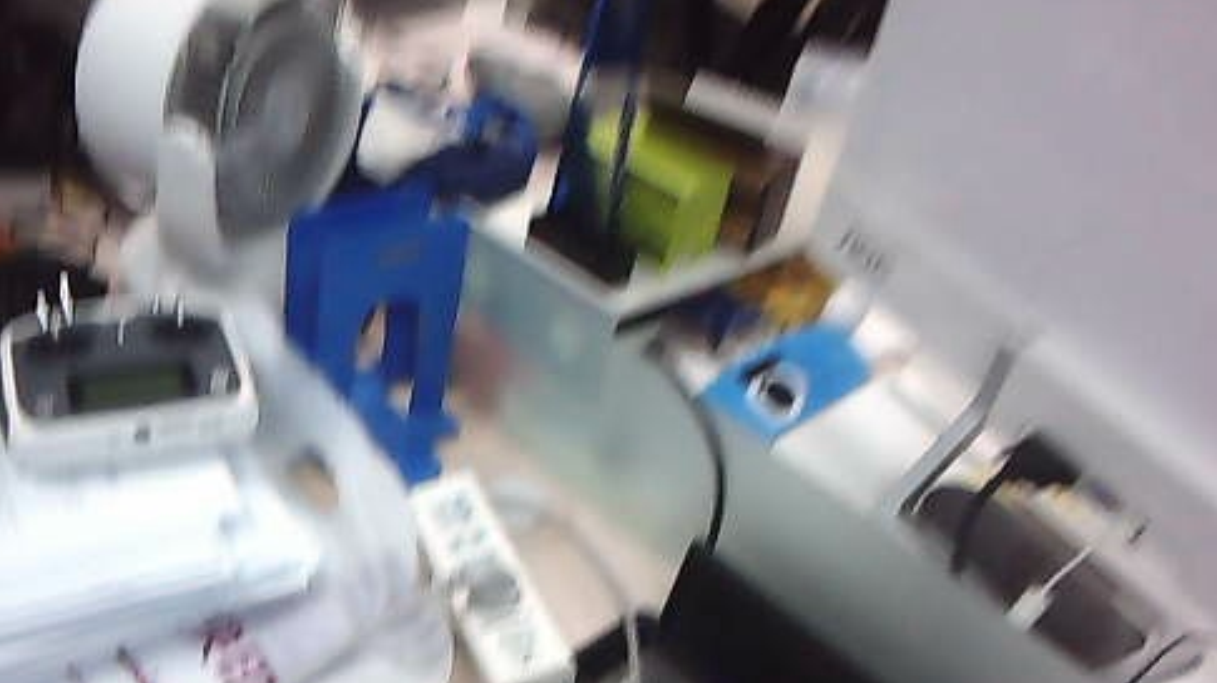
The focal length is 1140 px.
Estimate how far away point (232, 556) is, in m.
0.76
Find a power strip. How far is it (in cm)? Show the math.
Pixel: (515, 641)
Edges: (452, 609), (525, 570)
Apparent span = sqrt((525 - 452)^2 + (609 - 570)^2) = 83 px
Real span: about 6.0 cm
Depth = focal length * real span / apparent span = 1140 * 6.0 / 83 = 82.4 cm
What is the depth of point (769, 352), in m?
1.05
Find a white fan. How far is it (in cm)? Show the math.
Pixel: (219, 84)
Edges: (81, 45), (337, 173)
Apparent span = sqrt((337 - 81)^2 + (173 - 45)^2) = 286 px
Real span: about 24.1 cm
Depth = focal length * real span / apparent span = 1140 * 24.1 / 286 = 96.1 cm
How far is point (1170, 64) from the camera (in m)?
0.66
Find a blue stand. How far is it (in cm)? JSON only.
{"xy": [375, 252], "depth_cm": 86.0}
